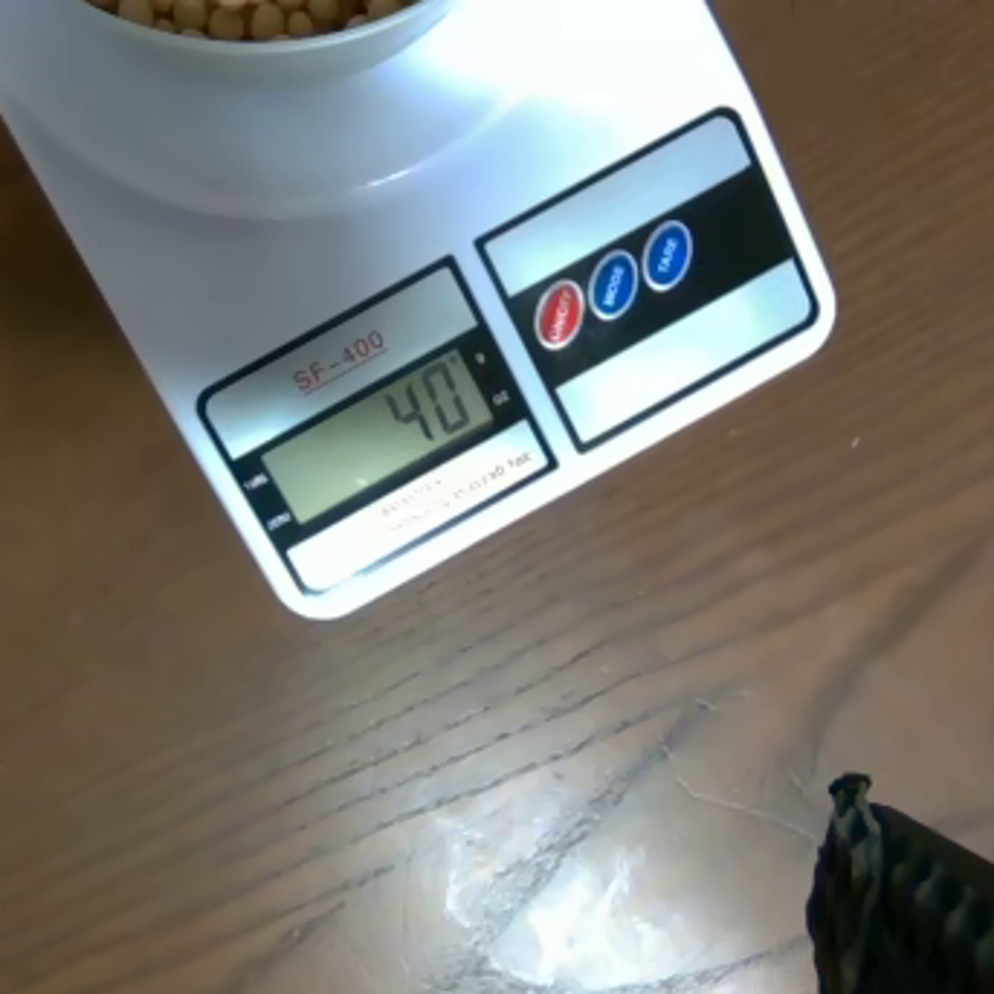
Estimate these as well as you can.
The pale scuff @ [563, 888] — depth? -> 24.6 cm
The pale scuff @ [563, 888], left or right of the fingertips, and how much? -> 4.8 cm right
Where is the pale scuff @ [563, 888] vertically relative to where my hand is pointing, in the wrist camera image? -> 12.2 cm down
